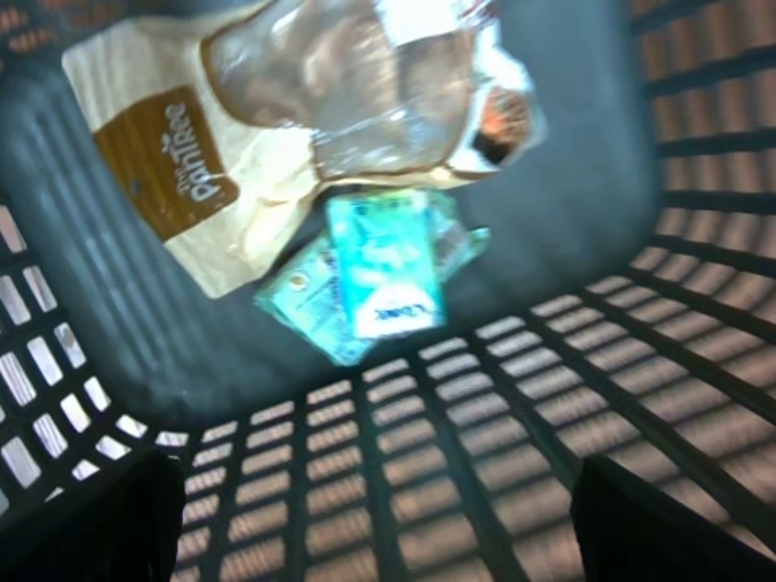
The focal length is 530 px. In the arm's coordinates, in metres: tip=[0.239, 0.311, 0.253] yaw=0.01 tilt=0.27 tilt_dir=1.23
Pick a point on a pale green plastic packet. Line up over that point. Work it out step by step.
Pale green plastic packet: at (298, 298)
Spot straight below the gripper: (338, 287)
Error right in the image: about -0.022 m
Error up in the image: about -0.011 m
Image right, in the arm's axes = (cos(yaw), sin(yaw)) = (cos(0.01), sin(0.01)) = (1.000, 0.010)
Image up, in the arm's axes = (-sin(yaw), cos(yaw)) = (-0.010, 1.000)
Move = error right * image right + error up * image up = -0.022 * (1.000, 0.010) + (-0.011) * (-0.010, 1.000) = (-0.022, -0.011) m
Goal = tip + move = (0.239, 0.311) + (-0.022, -0.011) = (0.217, 0.300) m
Distance to move = sqrt((-0.022)^2 + (-0.011)^2) = 0.025 m
Lined up to begin with (within 0.02 m)? 0.025 >= 0.02, so no
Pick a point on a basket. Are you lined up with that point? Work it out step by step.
Basket: at (665, 340)
Spot straight below the gripper: (338, 287)
Error right in the image: about 0.150 m
Error up in the image: about -0.016 m
Image right, in the arm's axes = (cos(yaw), sin(yaw)) = (cos(0.01), sin(0.01)) = (1.000, 0.010)
Image up, in the arm's axes = (-sin(yaw), cos(yaw)) = (-0.010, 1.000)
Move = error right * image right + error up * image up = 0.150 * (1.000, 0.010) + (-0.016) * (-0.010, 1.000) = (0.150, -0.015) m
Goal = tip + move = (0.239, 0.311) + (0.150, -0.015) = (0.389, 0.296) m
Distance to move = sqrt(0.150^2 + (-0.015)^2) = 0.151 m
Lined up (within 0.02 m)? 0.151 >= 0.02, so no
